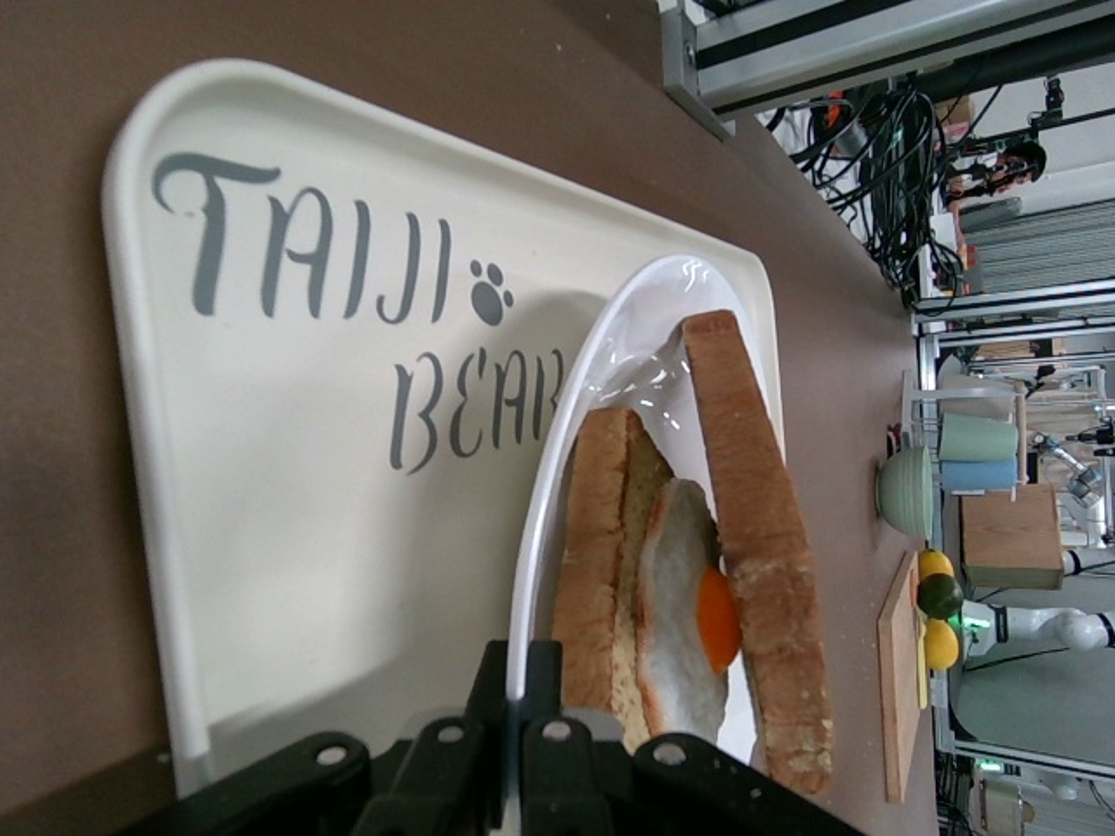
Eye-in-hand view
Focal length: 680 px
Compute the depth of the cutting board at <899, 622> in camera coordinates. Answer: 89.2 cm
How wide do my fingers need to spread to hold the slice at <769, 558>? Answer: 2.0 cm
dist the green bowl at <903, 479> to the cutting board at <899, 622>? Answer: 20.2 cm
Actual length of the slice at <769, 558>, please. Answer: 14.0 cm
